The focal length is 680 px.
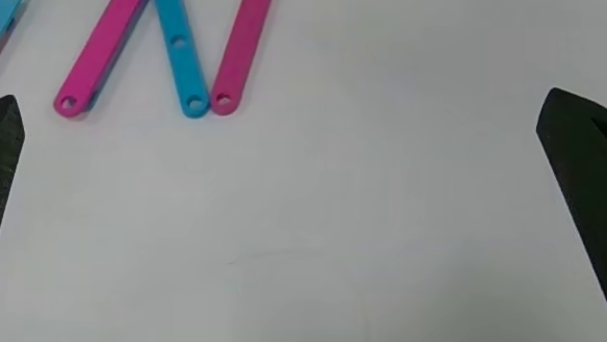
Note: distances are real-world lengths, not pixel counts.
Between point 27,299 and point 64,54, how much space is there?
167mm

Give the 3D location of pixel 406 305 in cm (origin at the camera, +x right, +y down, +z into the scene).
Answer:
(5.2, 6.9, 36.1)

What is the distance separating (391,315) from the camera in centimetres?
35.8

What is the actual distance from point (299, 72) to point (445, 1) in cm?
11.1

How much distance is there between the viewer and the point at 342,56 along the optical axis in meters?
0.434

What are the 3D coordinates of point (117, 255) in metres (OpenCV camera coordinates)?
(-0.104, 0.047, 0.371)

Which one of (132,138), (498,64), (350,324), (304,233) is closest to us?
(350,324)

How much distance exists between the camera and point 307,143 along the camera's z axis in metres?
0.404

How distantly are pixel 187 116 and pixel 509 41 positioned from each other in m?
0.208

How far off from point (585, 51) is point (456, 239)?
0.509 feet

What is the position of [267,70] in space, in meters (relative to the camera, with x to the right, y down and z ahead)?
(-0.024, -0.064, 0.428)

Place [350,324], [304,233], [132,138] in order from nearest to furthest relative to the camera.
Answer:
[350,324], [304,233], [132,138]

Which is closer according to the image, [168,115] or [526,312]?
[526,312]

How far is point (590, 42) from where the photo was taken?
1.440ft

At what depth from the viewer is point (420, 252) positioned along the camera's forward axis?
37.4 cm

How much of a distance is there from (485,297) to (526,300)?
0.020 metres

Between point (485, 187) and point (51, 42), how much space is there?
0.291 meters

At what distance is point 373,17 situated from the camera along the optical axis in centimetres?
44.8

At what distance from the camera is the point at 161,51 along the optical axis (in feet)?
1.428

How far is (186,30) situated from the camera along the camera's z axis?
1.425 ft

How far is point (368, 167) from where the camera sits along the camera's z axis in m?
0.397

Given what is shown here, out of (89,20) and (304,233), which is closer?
(304,233)

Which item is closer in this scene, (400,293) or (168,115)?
(400,293)
